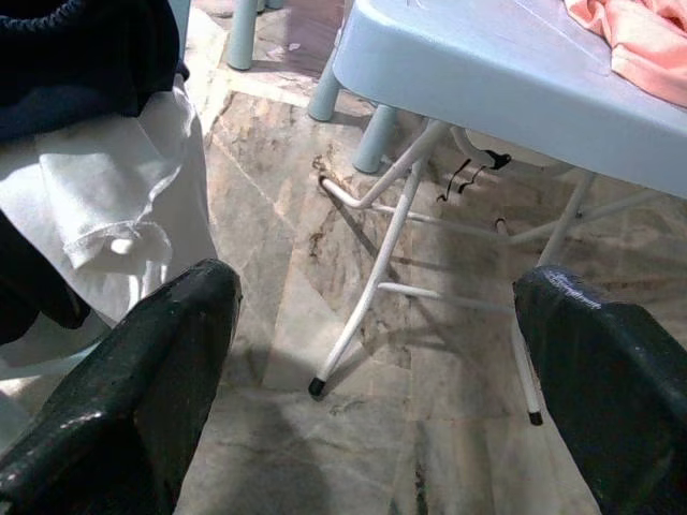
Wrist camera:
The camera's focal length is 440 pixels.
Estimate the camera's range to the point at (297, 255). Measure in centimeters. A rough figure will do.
103

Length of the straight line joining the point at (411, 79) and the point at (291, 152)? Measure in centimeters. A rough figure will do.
105

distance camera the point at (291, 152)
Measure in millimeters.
1229

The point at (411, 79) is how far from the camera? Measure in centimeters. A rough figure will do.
22

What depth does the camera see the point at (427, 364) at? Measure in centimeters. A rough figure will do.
96

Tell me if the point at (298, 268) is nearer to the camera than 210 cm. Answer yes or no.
Yes

